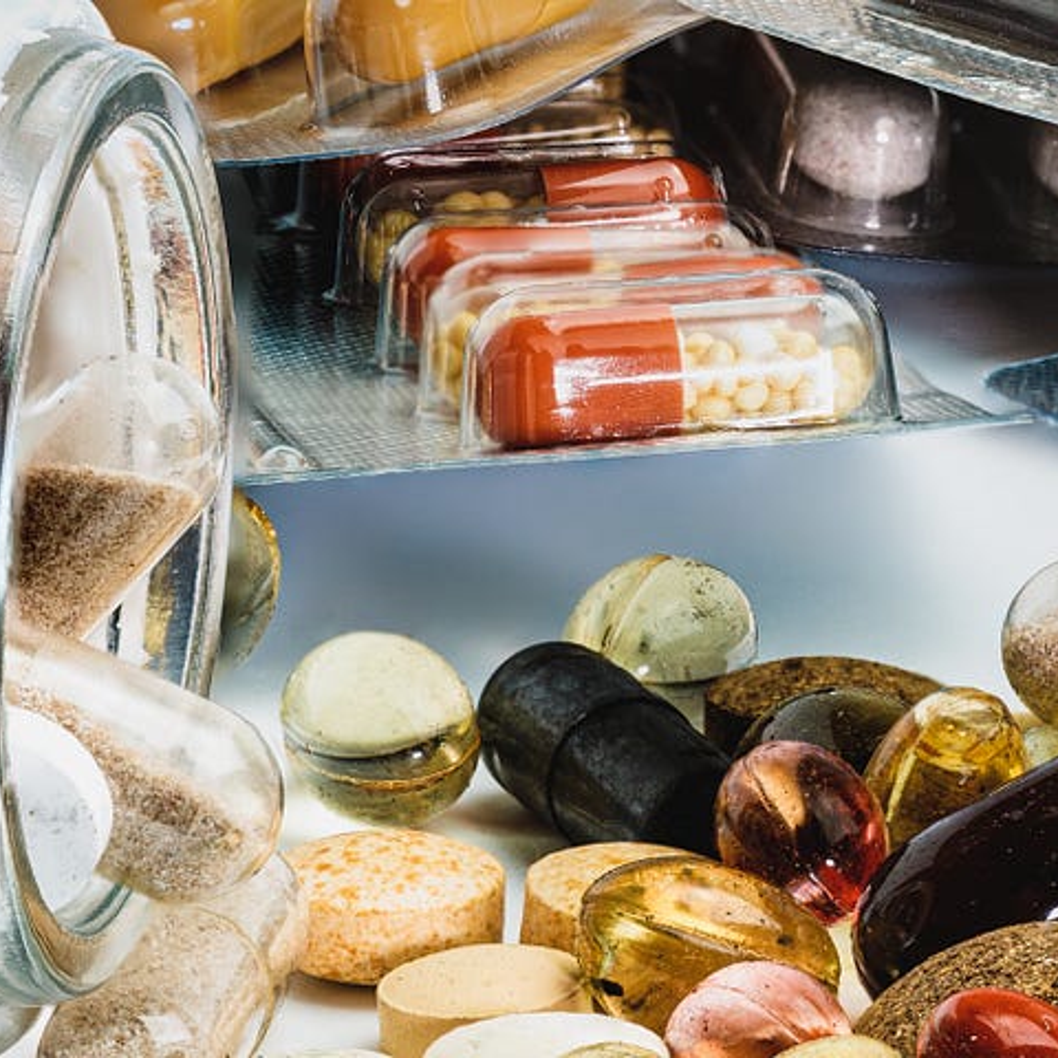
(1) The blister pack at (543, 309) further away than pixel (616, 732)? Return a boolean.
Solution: true
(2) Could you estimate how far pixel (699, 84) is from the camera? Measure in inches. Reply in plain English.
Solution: From the lens, pixel (699, 84) is about 10.6 in away.
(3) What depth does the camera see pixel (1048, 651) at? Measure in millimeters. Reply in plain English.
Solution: Pixel (1048, 651) is at a depth of 185 mm.
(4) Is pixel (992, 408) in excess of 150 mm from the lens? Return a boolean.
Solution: true
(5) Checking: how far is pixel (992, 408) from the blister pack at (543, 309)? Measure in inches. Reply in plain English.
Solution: Pixel (992, 408) and the blister pack at (543, 309) sit about 1.2 in from each other.
